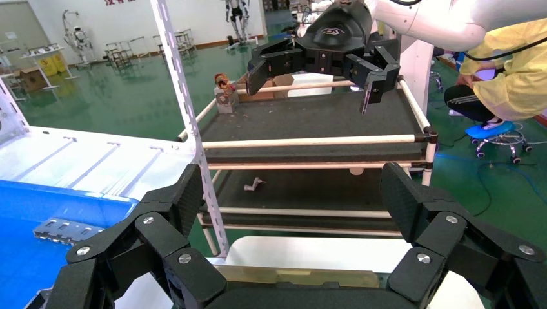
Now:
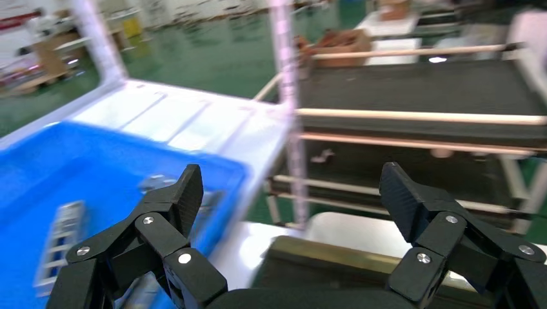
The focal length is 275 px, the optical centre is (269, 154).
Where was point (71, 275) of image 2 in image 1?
on the gripper
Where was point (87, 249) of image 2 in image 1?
on the gripper
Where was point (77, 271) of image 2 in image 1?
on the gripper
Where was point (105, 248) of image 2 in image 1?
on the gripper
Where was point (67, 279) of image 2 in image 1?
on the gripper
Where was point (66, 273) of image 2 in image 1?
on the gripper
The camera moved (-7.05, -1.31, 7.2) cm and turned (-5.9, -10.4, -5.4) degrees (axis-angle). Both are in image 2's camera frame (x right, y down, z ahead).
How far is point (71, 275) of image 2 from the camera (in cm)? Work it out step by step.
Same point in image 1: it moves with the camera, so can't triangulate
Depth ≈ 8.1 cm
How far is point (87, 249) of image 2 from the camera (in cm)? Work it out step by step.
Same point in image 1: it moves with the camera, so can't triangulate
Depth ≈ 9.3 cm
